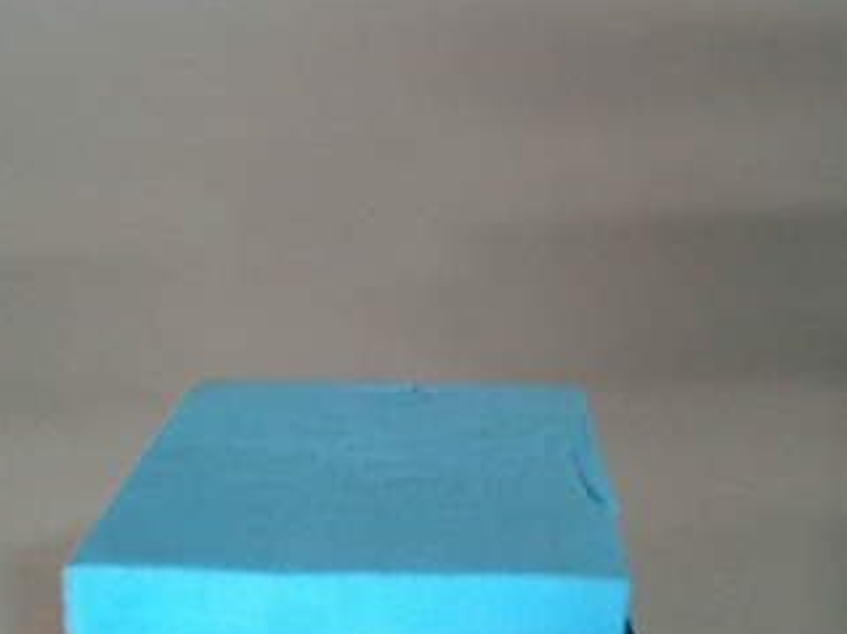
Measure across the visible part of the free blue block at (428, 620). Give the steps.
Real size ≈ 6.3 cm
Opposite edges: (67, 620), (625, 620)
Size in pixels = 625 - 67 = 558 px
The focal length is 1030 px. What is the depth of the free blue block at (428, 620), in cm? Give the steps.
Depth = focal length * real size / size in pixels = 1030 * 6.3 / 558 = 11.6 cm
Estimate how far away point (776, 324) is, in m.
0.39
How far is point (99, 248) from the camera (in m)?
0.40
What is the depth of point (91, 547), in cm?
11.7
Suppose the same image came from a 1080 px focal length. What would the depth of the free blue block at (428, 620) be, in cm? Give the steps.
Depth = focal length * real size / size in pixels = 1080 * 6.3 / 558 = 12.2 cm
